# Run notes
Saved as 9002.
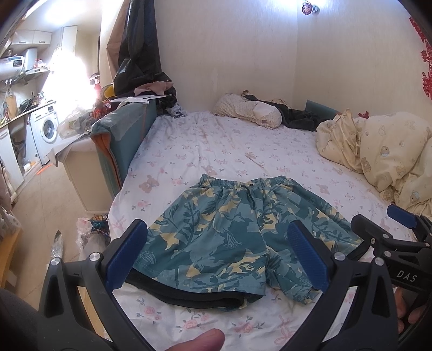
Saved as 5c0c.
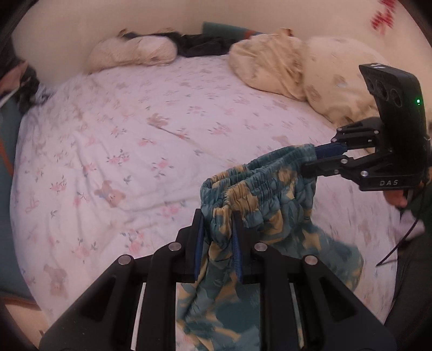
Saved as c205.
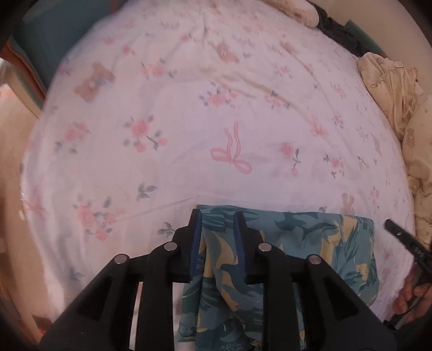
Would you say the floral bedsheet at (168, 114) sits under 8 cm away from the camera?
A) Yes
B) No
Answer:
B) No
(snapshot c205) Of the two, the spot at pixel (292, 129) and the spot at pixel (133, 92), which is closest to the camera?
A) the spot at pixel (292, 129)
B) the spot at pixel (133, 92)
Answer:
B) the spot at pixel (133, 92)
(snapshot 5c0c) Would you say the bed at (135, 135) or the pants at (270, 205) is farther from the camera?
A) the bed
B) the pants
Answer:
A) the bed
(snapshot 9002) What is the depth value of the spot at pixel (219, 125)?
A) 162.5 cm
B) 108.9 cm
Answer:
B) 108.9 cm
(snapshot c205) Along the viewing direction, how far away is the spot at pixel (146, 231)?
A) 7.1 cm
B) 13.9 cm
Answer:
B) 13.9 cm
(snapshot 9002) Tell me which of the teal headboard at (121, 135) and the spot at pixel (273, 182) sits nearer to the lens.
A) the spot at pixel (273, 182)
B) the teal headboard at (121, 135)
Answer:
B) the teal headboard at (121, 135)
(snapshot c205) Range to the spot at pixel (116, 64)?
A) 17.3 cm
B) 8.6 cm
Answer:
A) 17.3 cm
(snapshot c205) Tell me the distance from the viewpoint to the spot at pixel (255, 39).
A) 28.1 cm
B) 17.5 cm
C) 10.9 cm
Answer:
A) 28.1 cm
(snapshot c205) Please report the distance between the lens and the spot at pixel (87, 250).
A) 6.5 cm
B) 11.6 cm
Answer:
B) 11.6 cm
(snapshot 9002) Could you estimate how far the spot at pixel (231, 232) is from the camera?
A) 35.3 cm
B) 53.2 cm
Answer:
A) 35.3 cm
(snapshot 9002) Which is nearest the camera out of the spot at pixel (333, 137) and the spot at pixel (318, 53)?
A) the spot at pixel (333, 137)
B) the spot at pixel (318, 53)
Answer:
A) the spot at pixel (333, 137)
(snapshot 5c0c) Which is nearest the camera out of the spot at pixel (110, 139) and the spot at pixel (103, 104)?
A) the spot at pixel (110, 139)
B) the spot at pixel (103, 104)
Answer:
A) the spot at pixel (110, 139)
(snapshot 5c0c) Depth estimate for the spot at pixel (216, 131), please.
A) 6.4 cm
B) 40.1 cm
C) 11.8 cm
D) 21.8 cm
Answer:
B) 40.1 cm
